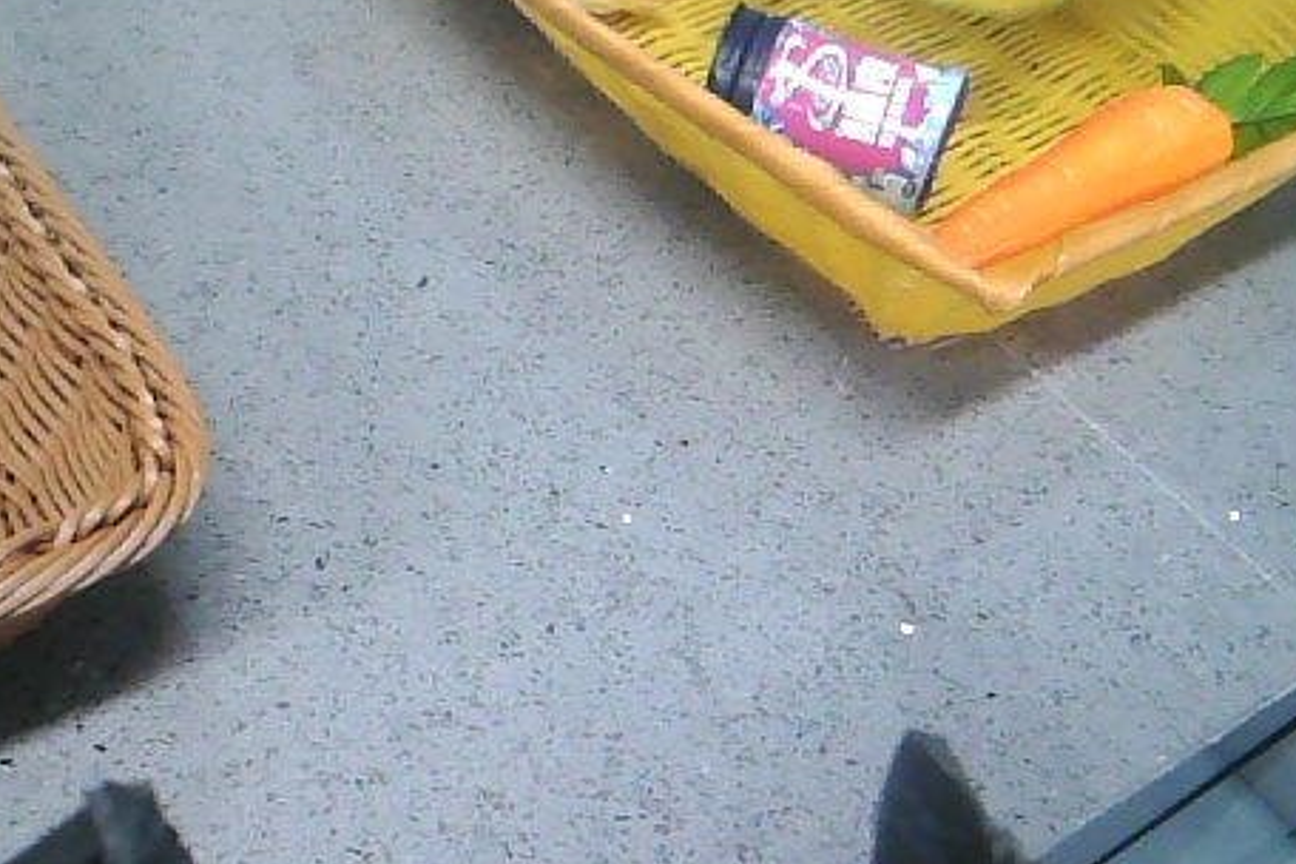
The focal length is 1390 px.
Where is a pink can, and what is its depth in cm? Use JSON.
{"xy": [837, 100], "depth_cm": 43.9}
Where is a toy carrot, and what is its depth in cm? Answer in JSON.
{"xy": [1107, 171], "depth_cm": 44.7}
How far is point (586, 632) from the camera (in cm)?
35.7
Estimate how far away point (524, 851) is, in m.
0.315
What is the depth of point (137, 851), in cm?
9.9
